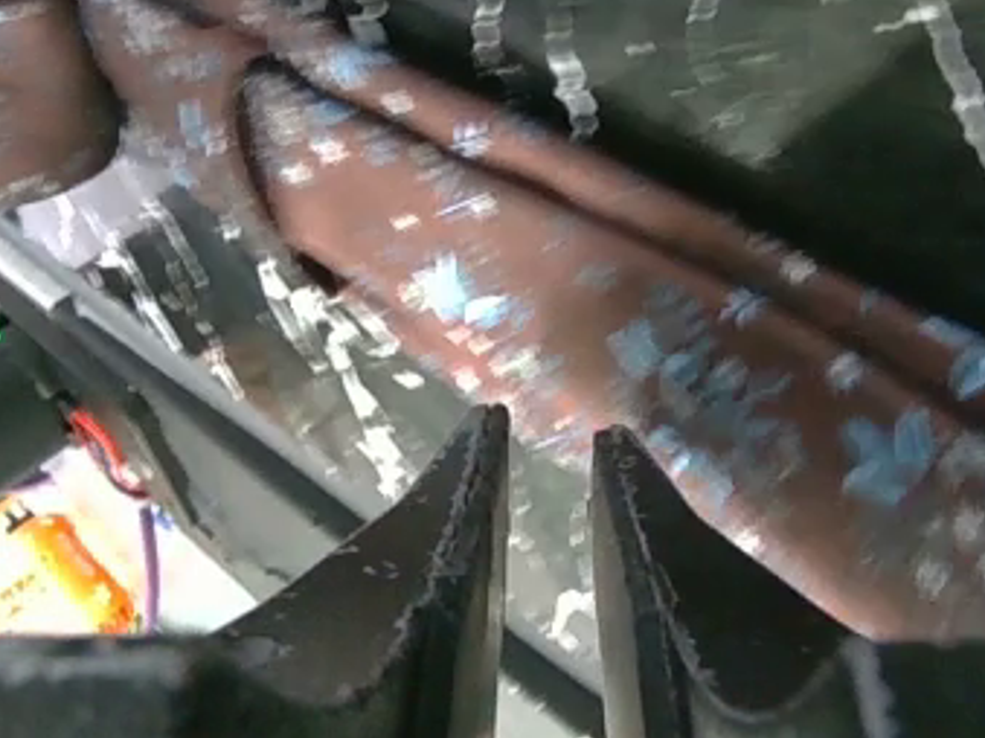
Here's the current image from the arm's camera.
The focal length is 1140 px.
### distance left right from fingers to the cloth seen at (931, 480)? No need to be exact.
right by 0.04 meters

